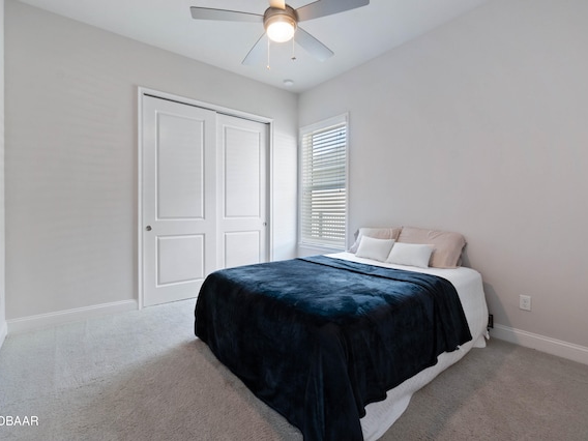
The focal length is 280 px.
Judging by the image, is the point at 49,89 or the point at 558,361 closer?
the point at 558,361

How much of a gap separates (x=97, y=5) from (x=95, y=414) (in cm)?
330

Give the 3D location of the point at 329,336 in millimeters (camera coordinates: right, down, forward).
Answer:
(163, 535, 1310)

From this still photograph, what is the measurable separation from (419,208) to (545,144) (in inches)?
44.4

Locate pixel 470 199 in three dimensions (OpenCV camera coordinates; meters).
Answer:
(1.66, -0.20, 2.73)

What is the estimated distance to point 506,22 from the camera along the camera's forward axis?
248 cm

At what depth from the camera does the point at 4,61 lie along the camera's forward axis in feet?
8.02

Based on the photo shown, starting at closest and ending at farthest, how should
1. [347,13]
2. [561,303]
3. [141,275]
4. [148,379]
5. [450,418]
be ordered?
[450,418]
[148,379]
[561,303]
[347,13]
[141,275]

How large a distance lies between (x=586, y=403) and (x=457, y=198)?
1705 mm

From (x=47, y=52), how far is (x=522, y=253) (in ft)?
15.3

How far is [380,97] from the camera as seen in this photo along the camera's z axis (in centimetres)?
345

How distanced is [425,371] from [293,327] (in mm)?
949

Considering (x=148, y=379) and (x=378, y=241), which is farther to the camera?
(x=378, y=241)

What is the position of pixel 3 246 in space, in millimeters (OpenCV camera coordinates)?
(-2530, 230, 2408)

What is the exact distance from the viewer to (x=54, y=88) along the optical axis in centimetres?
267

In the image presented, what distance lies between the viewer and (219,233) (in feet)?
12.7

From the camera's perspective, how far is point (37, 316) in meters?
2.61

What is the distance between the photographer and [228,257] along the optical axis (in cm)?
396

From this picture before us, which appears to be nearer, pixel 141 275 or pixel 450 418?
pixel 450 418

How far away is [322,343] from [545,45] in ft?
9.40

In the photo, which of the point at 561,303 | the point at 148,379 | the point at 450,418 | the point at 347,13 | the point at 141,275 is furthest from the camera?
the point at 141,275

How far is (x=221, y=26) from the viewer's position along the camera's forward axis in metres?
2.84

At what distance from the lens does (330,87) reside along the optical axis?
13.3ft
